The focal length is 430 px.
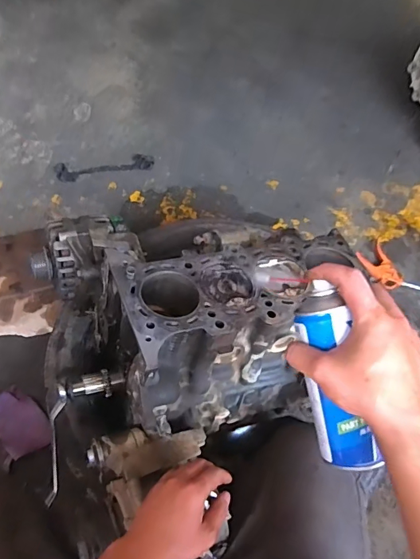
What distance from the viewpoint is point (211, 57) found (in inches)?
55.44

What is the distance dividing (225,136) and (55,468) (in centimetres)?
95.7

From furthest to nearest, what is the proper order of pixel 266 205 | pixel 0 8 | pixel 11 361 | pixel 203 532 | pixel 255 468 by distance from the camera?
pixel 0 8
pixel 266 205
pixel 11 361
pixel 255 468
pixel 203 532

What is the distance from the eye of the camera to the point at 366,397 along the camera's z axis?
36.0 centimetres

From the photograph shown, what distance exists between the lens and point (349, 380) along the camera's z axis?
369mm

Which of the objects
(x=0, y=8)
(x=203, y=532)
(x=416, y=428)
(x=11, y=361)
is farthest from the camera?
(x=0, y=8)

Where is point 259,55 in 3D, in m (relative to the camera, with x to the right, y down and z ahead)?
(0.122, -0.612, 1.437)

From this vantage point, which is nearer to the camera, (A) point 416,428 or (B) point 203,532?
(A) point 416,428

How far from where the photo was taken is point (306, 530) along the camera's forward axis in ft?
1.644

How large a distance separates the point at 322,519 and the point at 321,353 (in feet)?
0.872

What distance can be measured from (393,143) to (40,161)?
0.940 metres

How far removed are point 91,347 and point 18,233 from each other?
16.83 inches

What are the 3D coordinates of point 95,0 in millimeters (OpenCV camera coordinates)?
(-362, -809, 1467)

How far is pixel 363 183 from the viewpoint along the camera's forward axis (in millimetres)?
1258

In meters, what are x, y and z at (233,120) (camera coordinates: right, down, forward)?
(0.047, -0.402, 1.295)

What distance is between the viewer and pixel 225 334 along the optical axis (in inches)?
20.85

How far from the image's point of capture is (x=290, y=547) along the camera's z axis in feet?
1.586

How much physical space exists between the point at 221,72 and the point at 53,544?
1.290 m

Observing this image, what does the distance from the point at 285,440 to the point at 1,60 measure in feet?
4.219

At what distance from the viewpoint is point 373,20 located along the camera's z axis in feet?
5.488

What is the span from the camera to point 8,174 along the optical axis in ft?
3.626

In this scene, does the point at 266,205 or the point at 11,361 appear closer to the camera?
the point at 11,361

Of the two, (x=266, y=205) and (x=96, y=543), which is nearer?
(x=96, y=543)
